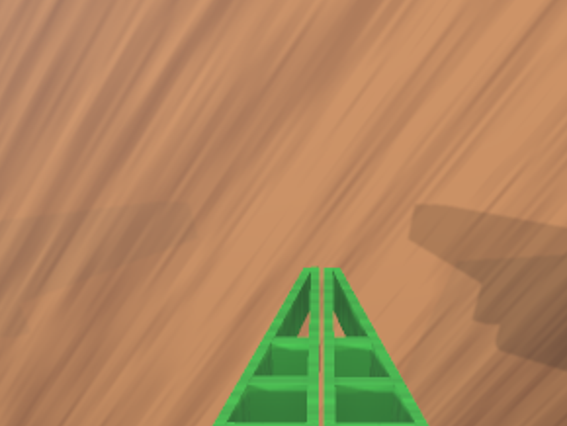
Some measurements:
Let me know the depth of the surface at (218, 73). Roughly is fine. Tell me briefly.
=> It's 176 mm away.
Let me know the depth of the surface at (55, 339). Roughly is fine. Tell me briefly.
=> It's 217 mm away.
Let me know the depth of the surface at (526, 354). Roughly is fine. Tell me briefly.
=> It's 204 mm away.
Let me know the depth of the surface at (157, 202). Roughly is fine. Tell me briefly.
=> It's 194 mm away.
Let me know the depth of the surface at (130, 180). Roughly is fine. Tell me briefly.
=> It's 192 mm away.
